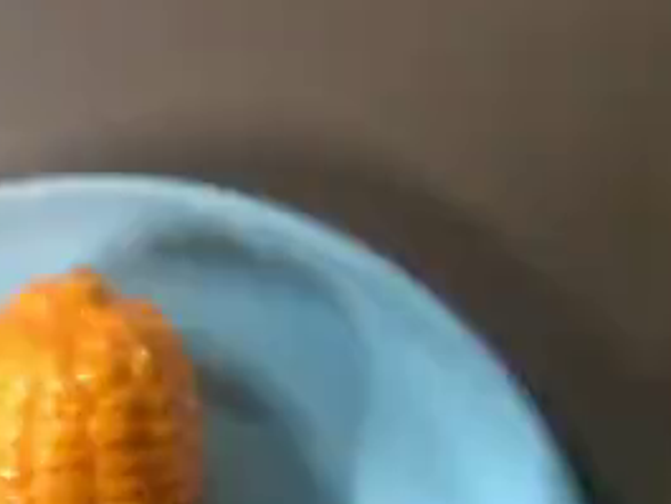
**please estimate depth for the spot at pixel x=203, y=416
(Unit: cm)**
~18.7 centimeters

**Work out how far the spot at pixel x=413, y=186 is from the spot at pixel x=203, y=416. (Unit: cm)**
~5.9 centimeters

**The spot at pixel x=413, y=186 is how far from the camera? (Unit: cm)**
~18.7 centimeters

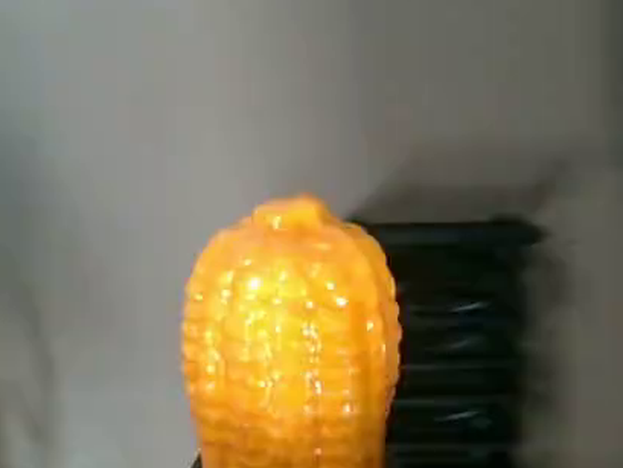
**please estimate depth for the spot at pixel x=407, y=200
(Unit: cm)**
~41.8 centimeters

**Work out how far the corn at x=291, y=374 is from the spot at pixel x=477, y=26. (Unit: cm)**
~35.5 centimeters

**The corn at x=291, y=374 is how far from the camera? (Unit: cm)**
~11.0 centimeters

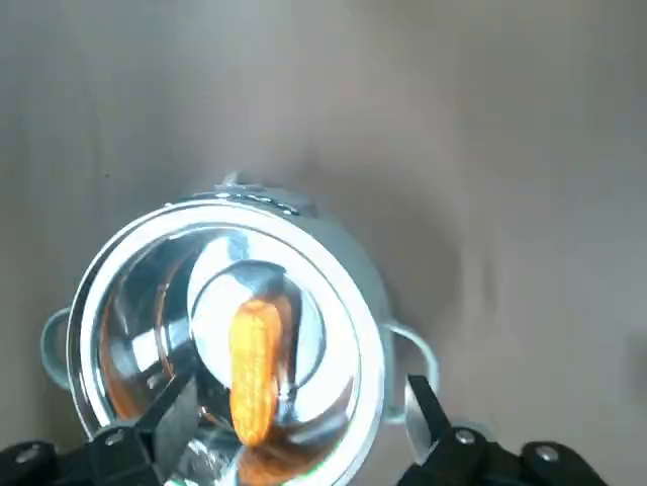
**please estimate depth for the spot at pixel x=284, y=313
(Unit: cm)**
~34.4 centimeters

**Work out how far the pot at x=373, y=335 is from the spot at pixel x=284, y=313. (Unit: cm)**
~11.4 centimeters

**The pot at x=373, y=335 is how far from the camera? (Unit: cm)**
~25.1 centimeters

